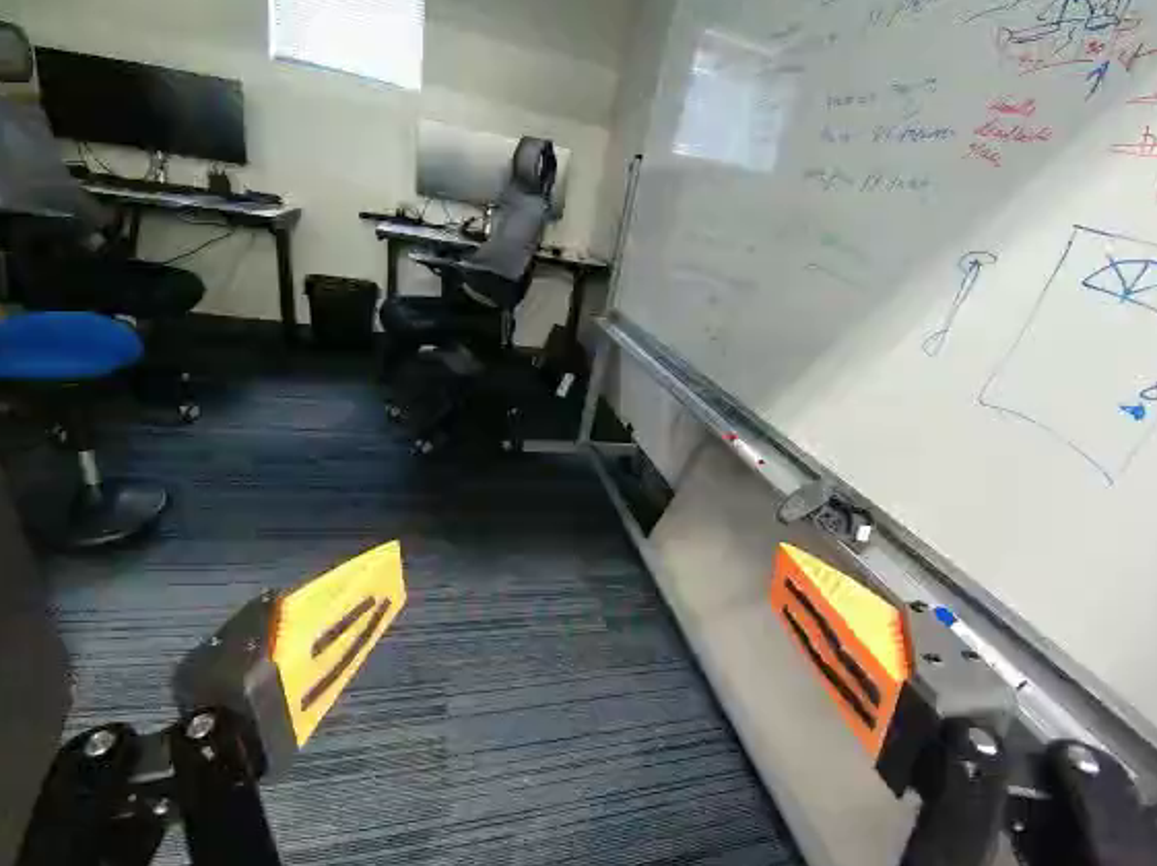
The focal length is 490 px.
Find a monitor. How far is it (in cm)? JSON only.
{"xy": [106, 102], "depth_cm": 214.5}
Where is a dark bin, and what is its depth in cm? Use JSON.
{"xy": [343, 304], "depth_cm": 278.1}
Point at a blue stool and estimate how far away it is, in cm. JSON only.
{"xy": [54, 355], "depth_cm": 109.1}
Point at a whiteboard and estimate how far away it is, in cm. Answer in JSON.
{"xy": [924, 221], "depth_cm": 72.6}
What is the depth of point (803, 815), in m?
0.975
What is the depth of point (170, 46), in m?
2.262
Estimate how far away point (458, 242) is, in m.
2.594
